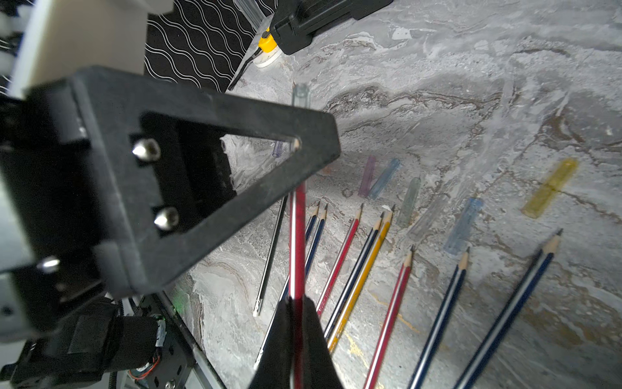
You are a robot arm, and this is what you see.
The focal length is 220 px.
What's the depth of the surface at 107,70 in this frame?
1: 102 millimeters
2: 172 millimeters
3: 289 millimeters
4: 61 millimeters
-> 4
Tell me how far into the scene the surface at 500,166 sits, measured from the camera.
1: 187 millimeters
2: 112 millimeters
-> 1
Range to the surface at 386,277?
1: 203 millimeters
2: 123 millimeters
-> 1
Guess how far the surface at 468,215 is from the lens.
1: 100 millimeters
2: 54 millimeters
3: 185 millimeters
4: 29 millimeters
-> 3
Pick the nearer of the surface at 43,374 and the surface at 512,163.
1: the surface at 512,163
2: the surface at 43,374
-> 1
What's the distance to the surface at 512,367 from the camera position?
1: 71 millimeters
2: 141 millimeters
-> 2
